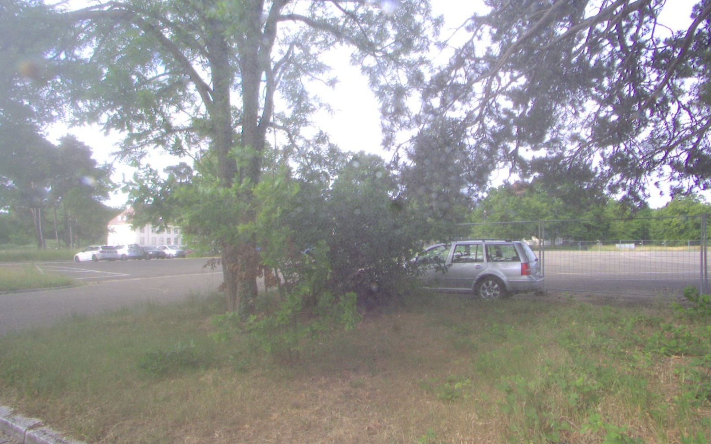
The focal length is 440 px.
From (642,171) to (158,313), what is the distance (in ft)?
37.1

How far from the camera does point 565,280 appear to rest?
1642 centimetres

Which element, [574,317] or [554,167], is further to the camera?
[554,167]

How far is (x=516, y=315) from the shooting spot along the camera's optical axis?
8.14 meters

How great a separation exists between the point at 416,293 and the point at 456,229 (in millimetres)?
2527

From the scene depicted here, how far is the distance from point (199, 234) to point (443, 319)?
4.32 metres

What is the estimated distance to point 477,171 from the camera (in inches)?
333

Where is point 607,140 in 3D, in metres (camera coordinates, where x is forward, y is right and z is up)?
(10.25, 5.91, 1.82)

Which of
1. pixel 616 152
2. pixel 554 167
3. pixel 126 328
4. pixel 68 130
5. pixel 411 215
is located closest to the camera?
pixel 68 130

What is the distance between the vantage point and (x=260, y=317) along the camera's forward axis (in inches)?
270

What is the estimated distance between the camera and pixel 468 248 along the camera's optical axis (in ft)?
37.8

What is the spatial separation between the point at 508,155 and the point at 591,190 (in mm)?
4649

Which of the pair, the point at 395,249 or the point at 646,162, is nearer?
the point at 395,249

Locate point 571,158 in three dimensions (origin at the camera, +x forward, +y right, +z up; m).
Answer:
(11.90, 5.88, 1.65)

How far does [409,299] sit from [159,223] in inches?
192

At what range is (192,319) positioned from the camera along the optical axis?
7.09 metres

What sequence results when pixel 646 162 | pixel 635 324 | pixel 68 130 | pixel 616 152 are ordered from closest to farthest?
1. pixel 68 130
2. pixel 635 324
3. pixel 646 162
4. pixel 616 152

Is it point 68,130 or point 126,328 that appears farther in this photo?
point 126,328

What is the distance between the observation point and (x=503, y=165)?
25.3ft

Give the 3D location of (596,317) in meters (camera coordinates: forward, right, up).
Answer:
(6.54, 3.67, -1.40)

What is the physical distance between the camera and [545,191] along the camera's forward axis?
1235 cm

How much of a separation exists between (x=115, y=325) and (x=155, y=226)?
3802 mm

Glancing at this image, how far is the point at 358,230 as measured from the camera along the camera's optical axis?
7.05 m
